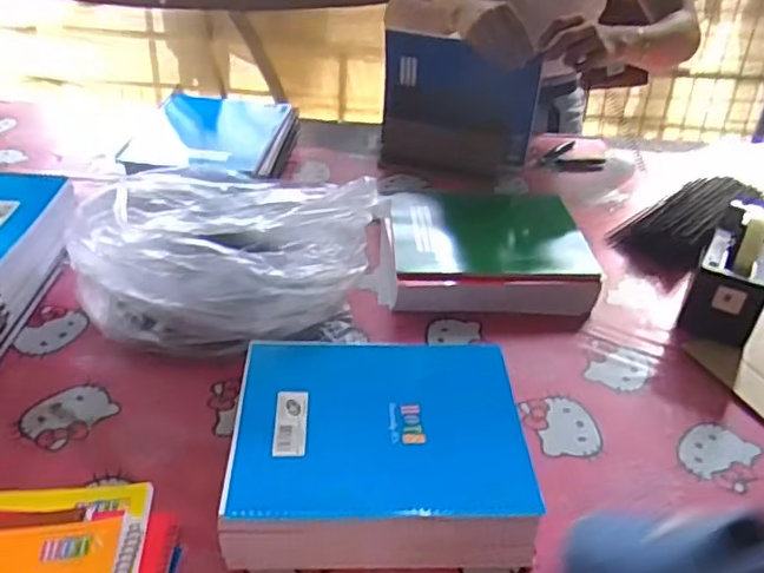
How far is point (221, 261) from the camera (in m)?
0.712
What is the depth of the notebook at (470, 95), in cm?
111.1
